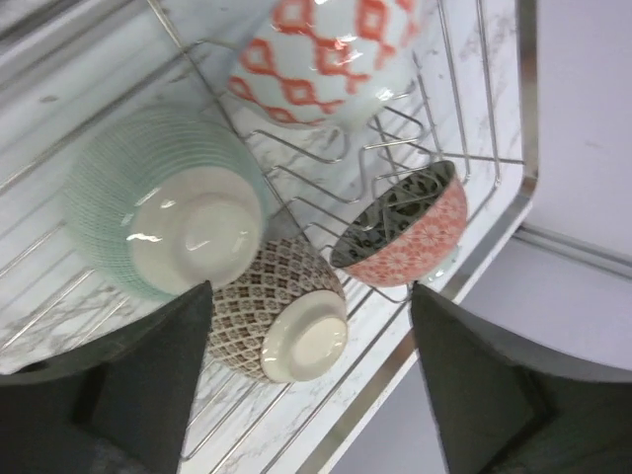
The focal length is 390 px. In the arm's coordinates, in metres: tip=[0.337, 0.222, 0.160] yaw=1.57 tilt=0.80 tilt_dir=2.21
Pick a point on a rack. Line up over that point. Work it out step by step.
Rack: pixel (405, 142)
Where the gripper would land: (230, 240)
Gap right in the image ≈ 0.242 m
Gap up in the image ≈ 0.009 m
Image right, in the arm's axes = (cos(yaw), sin(yaw)) = (cos(1.57), sin(1.57)) = (0.001, 1.000)
Image up, in the arm's axes = (-sin(yaw), cos(yaw)) = (-1.000, 0.001)
Move = gap right × image right + gap up × image up = 0.242 × (0.001, 1.000) + 0.009 × (-1.000, 0.001) = (-0.009, 0.242) m
New position = tip + move = (0.337, 0.222) + (-0.009, 0.242) = (0.328, 0.464) m
Distance to move = √((-0.009)² + 0.242²) = 0.242 m
Lined up to begin with (within 0.02 m)? 0.242 ≥ 0.02, so no
